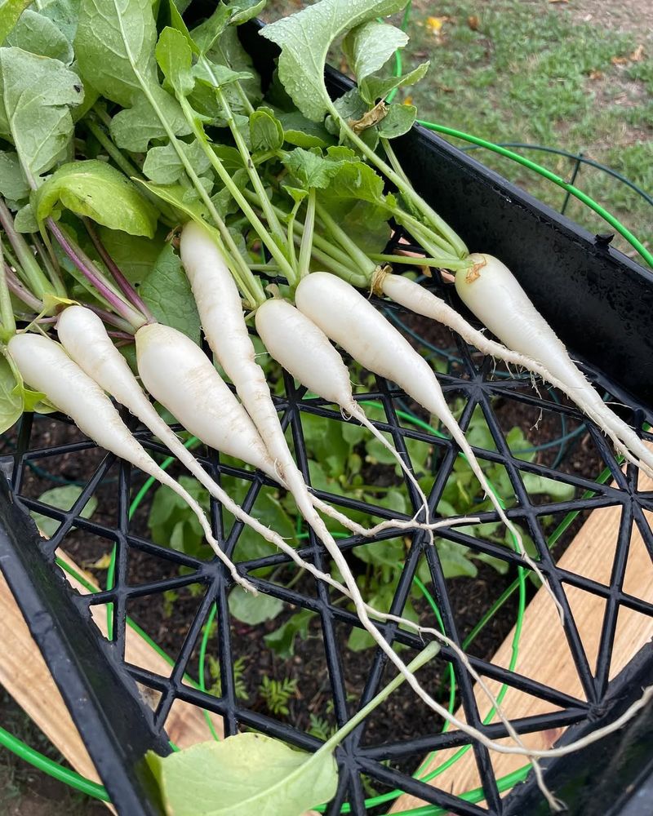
Operator: the green radish leaf at (98, 197) further than 100 cm from cam
Robot: No
Operator: the green stem at (233, 253) further than 20 cm from cam
Robot: Yes
Operator: the tapered radish root at (262, 406) further than 100 cm from cam
Robot: No
Operator: the purple tinged stem at (95, 277) further than 90 cm from cam
Robot: No
Operator: the point at (38, 348) further than 60 cm from cam
Robot: No
Operator: the point at (383, 46) further than 70 cm from cam
Robot: No
